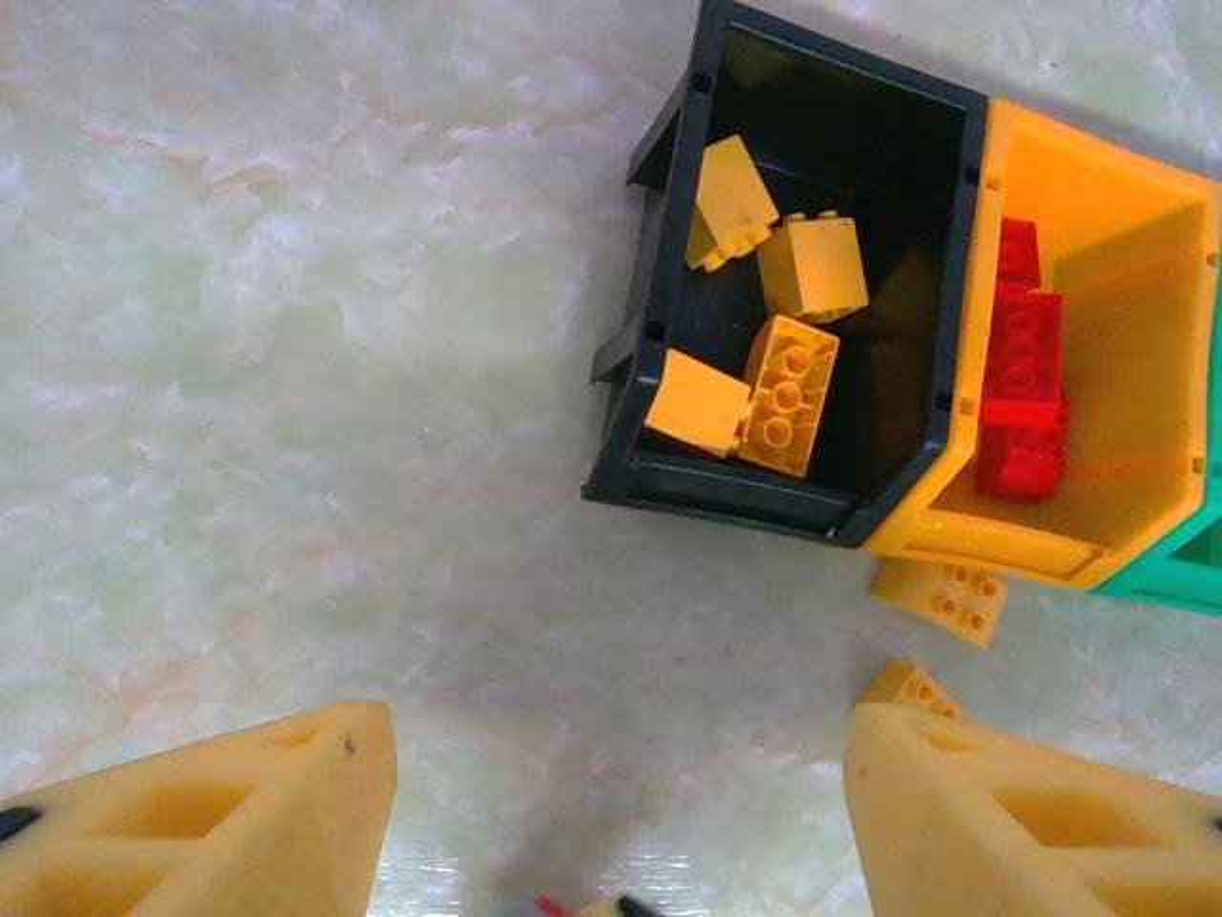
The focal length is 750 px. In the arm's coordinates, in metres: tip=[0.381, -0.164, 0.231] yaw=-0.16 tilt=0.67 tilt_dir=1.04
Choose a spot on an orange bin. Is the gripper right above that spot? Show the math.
Orange bin: at (1108, 230)
Going straight down, the gripper lands at: (473, 586)
Gap right in the picture ~ 0.284 m
Gap up in the picture ~ 0.165 m
Picture right, in the arm's axes = (cos(yaw), sin(yaw)) = (cos(-0.16), sin(-0.16)) = (0.987, -0.159)
Picture up, in the arm's axes = (-sin(yaw), cos(yaw)) = (0.159, 0.987)
Move = gap right * picture right + gap up * picture up = 0.284 * (0.987, -0.159) + 0.165 * (0.159, 0.987) = (0.307, 0.118) m
New position = tip + move = (0.381, -0.164) + (0.307, 0.118) = (0.688, -0.046) m
Distance to move = sqrt(0.307**2 + 0.118**2) = 0.329 m
Lined up (within 0.02 m)? 0.329 >= 0.02, so no
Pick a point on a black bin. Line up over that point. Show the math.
Black bin: at (659, 363)
Going straight down, the gripper lands at: (473, 586)
Gap right in the picture ~ 0.051 m
Gap up in the picture ~ 0.077 m
Picture right, in the arm's axes = (cos(yaw), sin(yaw)) = (cos(-0.16), sin(-0.16)) = (0.987, -0.159)
Picture up, in the arm's axes = (-sin(yaw), cos(yaw)) = (0.159, 0.987)
Move = gap right * picture right + gap up * picture up = 0.051 * (0.987, -0.159) + 0.077 * (0.159, 0.987) = (0.063, 0.068) m
New position = tip + move = (0.381, -0.164) + (0.063, 0.068) = (0.444, -0.096) m
Distance to move = sqrt(0.063**2 + 0.068**2) = 0.093 m
Already lined up (within 0.02 m)? 0.093 >= 0.02, so no
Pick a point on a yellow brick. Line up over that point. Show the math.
Yellow brick: at (942, 597)
Going straight down, the gripper lands at: (473, 586)
Gap right in the picture ~ 0.203 m
Gap up in the picture ~ -0.005 m
Picture right, in the arm's axes = (cos(yaw), sin(yaw)) = (cos(-0.16), sin(-0.16)) = (0.987, -0.159)
Picture up, in the arm's axes = (-sin(yaw), cos(yaw)) = (0.159, 0.987)
Move = gap right * picture right + gap up * picture up = 0.203 * (0.987, -0.159) + (-0.005) * (0.159, 0.987) = (0.200, -0.037) m
New position = tip + move = (0.381, -0.164) + (0.200, -0.037) = (0.581, -0.201) m
Distance to move = sqrt(0.200**2 + (-0.037)**2) = 0.203 m
Already lined up (within 0.02 m)? 0.203 >= 0.02, so no
